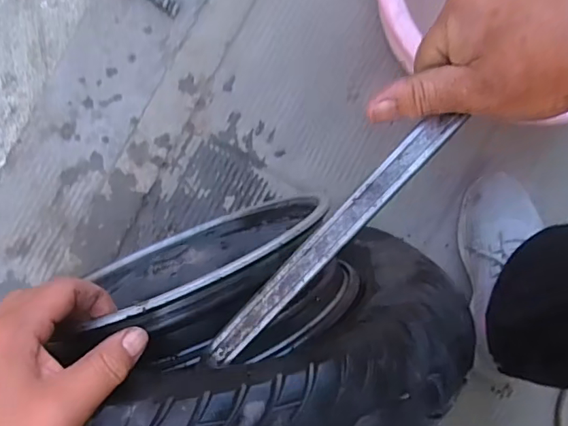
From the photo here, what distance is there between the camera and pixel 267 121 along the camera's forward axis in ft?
2.12

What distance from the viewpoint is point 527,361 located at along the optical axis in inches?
22.24

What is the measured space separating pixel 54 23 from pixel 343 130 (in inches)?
14.35

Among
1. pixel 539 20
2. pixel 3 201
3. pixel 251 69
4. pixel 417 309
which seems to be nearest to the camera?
pixel 539 20

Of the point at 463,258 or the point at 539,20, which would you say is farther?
the point at 463,258

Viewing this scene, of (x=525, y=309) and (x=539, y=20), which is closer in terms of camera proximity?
(x=539, y=20)

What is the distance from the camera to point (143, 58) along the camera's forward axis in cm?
61.8

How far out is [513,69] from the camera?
10.61 inches

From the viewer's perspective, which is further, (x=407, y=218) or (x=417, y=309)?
(x=407, y=218)

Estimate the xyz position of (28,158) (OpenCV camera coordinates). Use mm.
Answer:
(-302, -65, 577)

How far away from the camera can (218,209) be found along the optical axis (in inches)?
24.77

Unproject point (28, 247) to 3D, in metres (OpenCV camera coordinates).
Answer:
(-0.303, 0.040, 0.571)

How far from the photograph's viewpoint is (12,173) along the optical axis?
22.50 inches

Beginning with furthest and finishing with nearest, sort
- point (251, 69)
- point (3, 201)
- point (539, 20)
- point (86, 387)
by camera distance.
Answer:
point (251, 69)
point (3, 201)
point (539, 20)
point (86, 387)

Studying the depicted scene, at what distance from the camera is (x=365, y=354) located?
0.28 m

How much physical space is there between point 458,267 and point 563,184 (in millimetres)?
145

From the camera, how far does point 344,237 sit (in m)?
0.30

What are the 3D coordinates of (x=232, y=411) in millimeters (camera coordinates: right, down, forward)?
(-26, 99, 246)

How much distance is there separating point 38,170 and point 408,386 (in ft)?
1.59

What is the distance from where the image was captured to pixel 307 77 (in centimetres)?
65.3

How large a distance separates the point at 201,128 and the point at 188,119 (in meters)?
0.02

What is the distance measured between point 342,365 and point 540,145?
1.629 ft

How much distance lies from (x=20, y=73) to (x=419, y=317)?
20.44 inches
